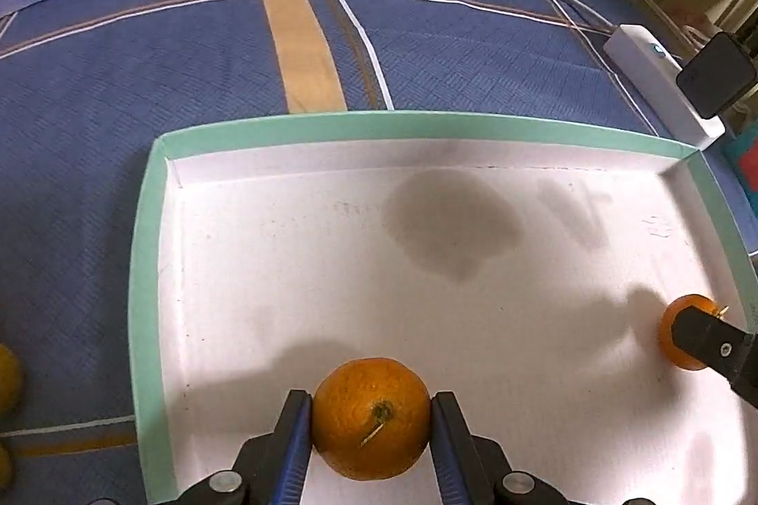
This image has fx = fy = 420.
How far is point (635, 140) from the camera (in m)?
0.18
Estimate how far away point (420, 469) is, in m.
0.13
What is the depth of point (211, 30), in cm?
18.5
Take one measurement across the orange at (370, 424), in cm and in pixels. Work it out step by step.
True size ≈ 3.3 cm
Endpoints: (370, 358), (370, 479)
Apparent size = 479 - 358 = 121 px
